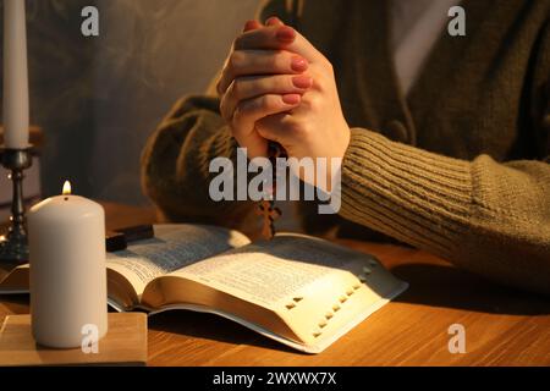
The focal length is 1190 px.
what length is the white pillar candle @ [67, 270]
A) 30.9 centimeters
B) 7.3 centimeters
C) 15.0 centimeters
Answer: C) 15.0 centimeters
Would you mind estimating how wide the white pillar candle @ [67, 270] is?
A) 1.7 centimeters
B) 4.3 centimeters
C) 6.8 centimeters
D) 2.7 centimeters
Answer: C) 6.8 centimeters
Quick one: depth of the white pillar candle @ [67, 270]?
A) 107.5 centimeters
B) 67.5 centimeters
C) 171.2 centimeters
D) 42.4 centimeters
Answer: A) 107.5 centimeters
